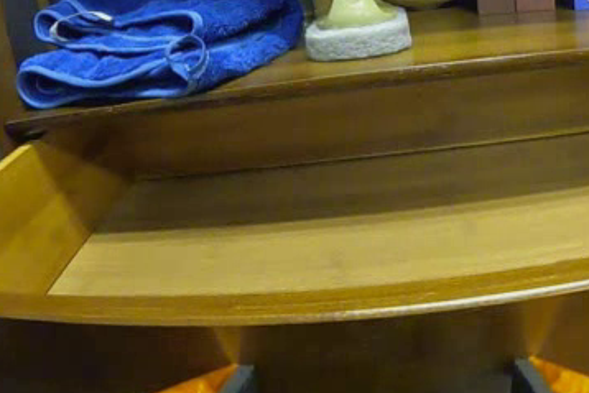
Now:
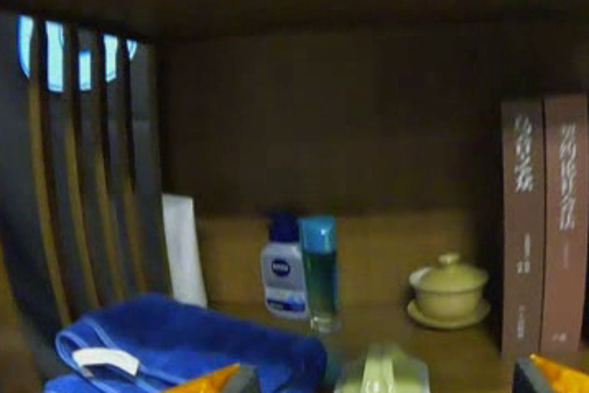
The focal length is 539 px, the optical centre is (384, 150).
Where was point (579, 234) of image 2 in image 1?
out of view
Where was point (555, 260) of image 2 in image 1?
out of view
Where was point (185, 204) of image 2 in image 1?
out of view
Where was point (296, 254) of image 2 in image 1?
out of view
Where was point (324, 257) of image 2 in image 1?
out of view
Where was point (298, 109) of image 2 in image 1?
out of view
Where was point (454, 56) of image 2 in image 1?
out of view
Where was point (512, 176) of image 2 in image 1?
out of view
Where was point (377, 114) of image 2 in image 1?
out of view
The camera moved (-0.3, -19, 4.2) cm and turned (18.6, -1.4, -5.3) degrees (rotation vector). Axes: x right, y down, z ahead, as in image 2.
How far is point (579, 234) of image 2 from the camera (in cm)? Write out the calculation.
Match in image 1: out of view, so can't triangulate
Depth by eye ≈ 44.1 cm
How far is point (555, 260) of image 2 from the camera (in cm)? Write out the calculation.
Match in image 1: out of view, so can't triangulate
Depth by eye ≈ 44.5 cm
